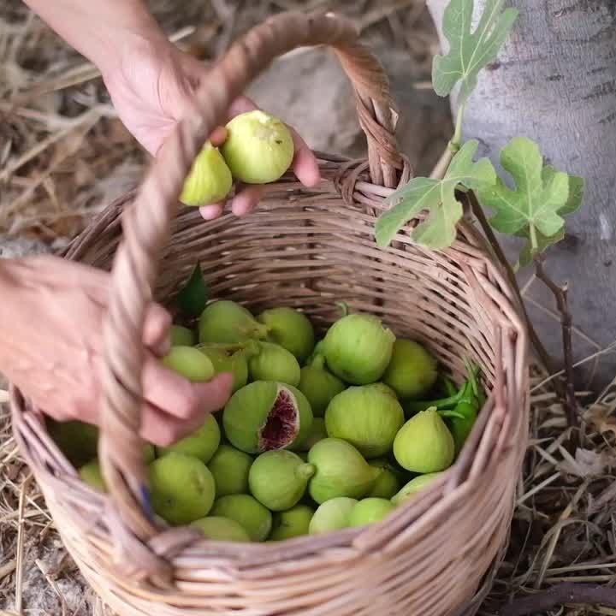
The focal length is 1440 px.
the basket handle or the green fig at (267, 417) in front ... The basket handle.
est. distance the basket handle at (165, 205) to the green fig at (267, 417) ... 10.3 in.
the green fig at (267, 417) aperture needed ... 1.8 in.
